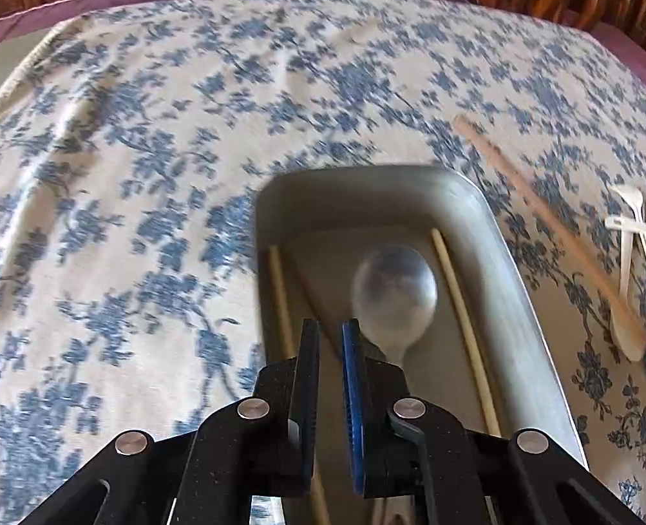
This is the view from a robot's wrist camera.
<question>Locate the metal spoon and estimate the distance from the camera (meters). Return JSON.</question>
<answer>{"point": [395, 297], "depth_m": 0.19}</answer>
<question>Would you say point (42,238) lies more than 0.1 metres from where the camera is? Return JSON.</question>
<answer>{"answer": true}</answer>
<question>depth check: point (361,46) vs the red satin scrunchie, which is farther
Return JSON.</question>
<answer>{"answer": null}</answer>
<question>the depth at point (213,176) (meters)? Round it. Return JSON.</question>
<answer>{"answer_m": 0.27}</answer>
